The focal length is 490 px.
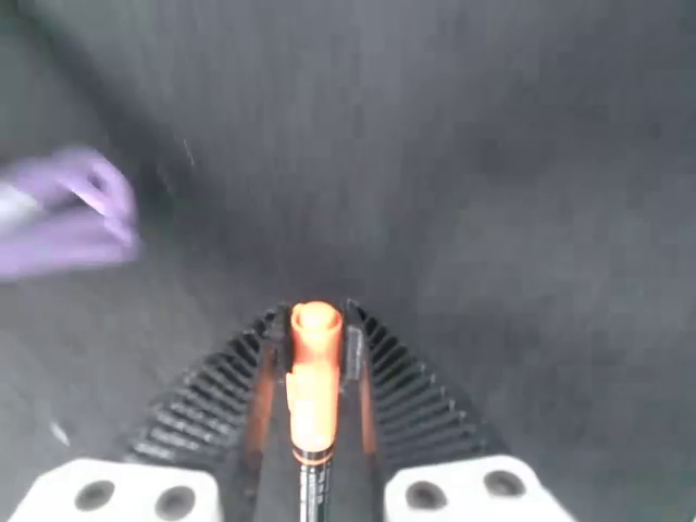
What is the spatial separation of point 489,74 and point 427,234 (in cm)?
5.5

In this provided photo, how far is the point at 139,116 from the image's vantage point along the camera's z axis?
19.1 cm

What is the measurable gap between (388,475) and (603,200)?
0.388 feet

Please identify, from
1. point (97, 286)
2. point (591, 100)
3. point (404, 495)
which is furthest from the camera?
point (97, 286)

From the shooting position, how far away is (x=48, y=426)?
0.266 meters

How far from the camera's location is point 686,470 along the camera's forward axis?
0.574ft

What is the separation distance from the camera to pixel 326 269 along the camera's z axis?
0.621ft

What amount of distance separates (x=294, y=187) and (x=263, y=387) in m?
0.095

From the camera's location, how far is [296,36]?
16.5 cm

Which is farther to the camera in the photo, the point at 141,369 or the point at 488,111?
the point at 141,369

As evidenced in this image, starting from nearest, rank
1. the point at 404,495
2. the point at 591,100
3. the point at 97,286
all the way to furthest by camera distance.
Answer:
the point at 404,495 → the point at 591,100 → the point at 97,286

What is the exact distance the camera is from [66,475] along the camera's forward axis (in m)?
0.075

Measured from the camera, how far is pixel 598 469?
0.606 ft

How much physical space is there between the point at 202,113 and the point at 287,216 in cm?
4.9

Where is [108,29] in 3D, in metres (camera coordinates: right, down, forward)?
(-0.086, -0.082, 0.183)

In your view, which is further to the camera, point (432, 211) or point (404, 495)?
point (432, 211)

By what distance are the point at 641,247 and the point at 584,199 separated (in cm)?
2.3

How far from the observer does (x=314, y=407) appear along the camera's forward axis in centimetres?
12.9

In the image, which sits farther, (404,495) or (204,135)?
(204,135)

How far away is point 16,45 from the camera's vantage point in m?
0.195

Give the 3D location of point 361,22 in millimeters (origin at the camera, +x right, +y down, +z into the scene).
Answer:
(6, -73, 157)

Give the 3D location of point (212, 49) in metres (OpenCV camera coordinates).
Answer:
(-0.046, -0.071, 0.175)
